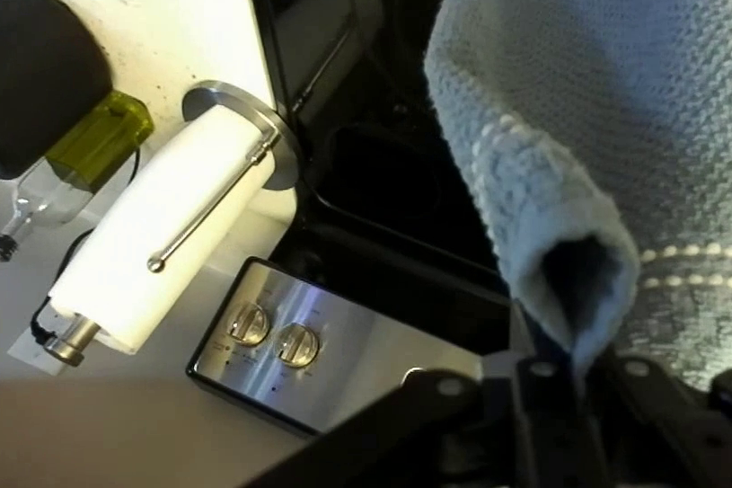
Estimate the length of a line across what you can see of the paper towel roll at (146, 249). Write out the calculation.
Real size: about 27.8 cm
Endpoints: (93, 320), (245, 120)
Size in the image = sqrt((245 - 93)^2 + (320 - 120)^2) = 251 px
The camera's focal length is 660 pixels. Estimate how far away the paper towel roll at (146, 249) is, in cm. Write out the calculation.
Depth = focal length * real size / size in the image = 660 * 27.8 / 251 = 73.1 cm
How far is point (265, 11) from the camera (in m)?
0.64
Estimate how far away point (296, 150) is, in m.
0.79
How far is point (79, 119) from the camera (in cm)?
81.5
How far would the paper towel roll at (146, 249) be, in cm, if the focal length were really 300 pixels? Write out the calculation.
Depth = focal length * real size / size in the image = 300 * 27.8 / 251 = 33.2 cm
